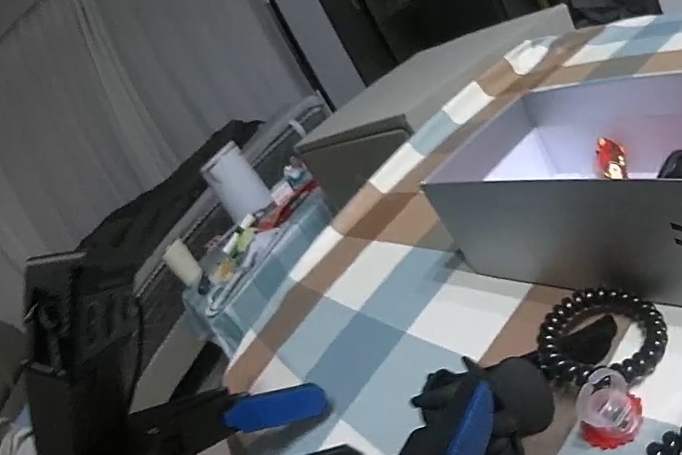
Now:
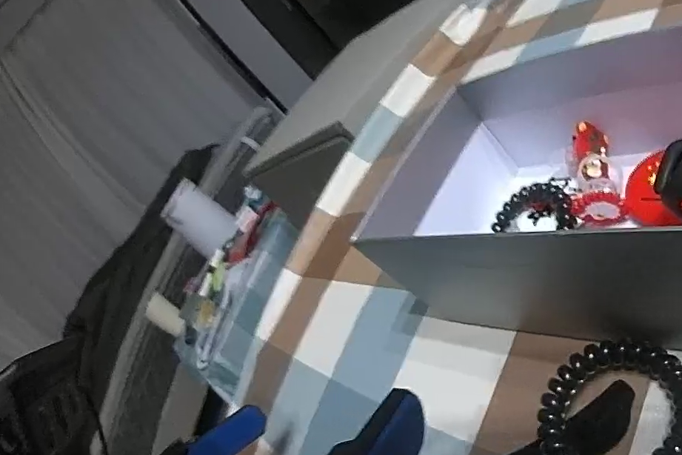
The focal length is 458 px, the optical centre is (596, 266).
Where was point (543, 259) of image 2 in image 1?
[564, 205]
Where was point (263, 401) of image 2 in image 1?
[286, 329]
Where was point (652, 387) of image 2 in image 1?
[632, 326]
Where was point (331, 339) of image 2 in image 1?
[364, 283]
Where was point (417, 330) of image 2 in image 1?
[447, 279]
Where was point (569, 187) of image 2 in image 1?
hidden
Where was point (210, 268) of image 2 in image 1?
[239, 229]
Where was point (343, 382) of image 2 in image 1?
[370, 314]
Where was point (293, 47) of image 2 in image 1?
[353, 47]
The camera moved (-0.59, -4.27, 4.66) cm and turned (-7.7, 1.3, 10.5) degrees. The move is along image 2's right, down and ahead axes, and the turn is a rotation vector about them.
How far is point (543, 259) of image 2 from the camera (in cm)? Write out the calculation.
In image 1: (564, 205)
Lens distortion: small
With the camera's turn undone = (564, 205) rotated by (7.7, -1.3, -10.5) degrees = (536, 149)
Shift in y = 149 − 259 = -110 px
Pixels from centre = 149 − 266 = -117 px
Depth = (focal length × move down − pixels from centre × move ahead) ÷ shift = (458 × (-4.27) − (-117) × 4.66) ÷ (-110) = (-1955.66 − (-545.22)) ÷ (-110) = -1410.44 ÷ (-110) = 12.8 cm
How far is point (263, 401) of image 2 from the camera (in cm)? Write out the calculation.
In image 1: (286, 329)
Lens distortion: too large to triangulate
Depth ≈ 25.4 cm
